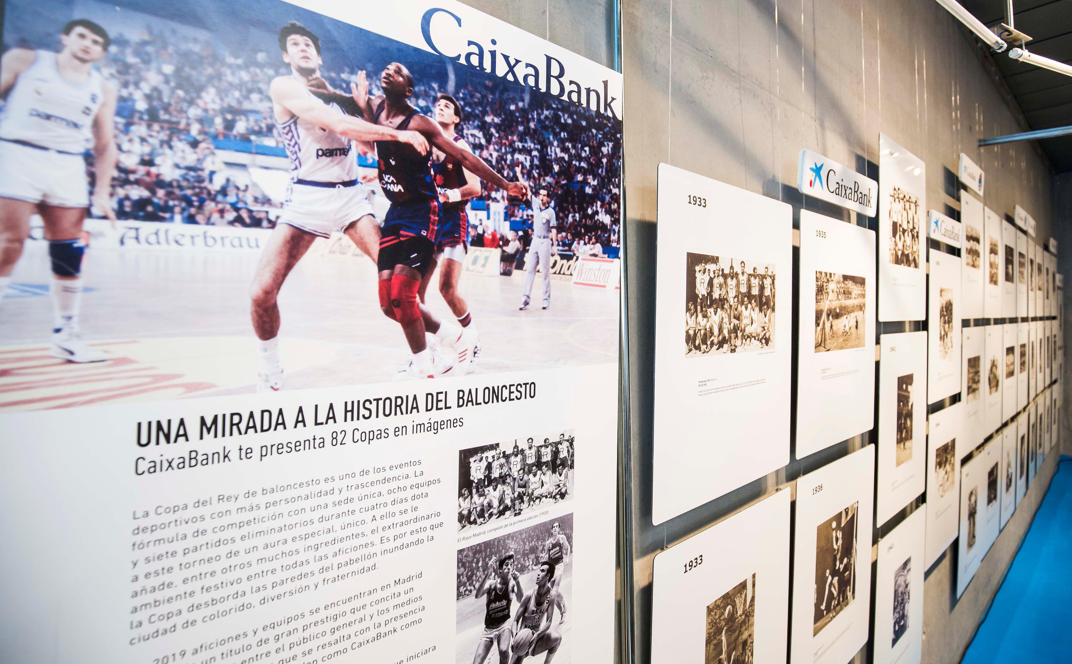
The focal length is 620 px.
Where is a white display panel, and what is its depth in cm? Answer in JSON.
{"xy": [719, 354], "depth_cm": 130.4}
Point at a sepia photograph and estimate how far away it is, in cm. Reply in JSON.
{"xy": [835, 566], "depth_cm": 182.0}
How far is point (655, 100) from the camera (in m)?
1.218
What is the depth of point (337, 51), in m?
0.767
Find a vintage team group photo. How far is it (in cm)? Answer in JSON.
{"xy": [514, 479], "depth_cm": 96.6}
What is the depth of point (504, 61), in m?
0.940
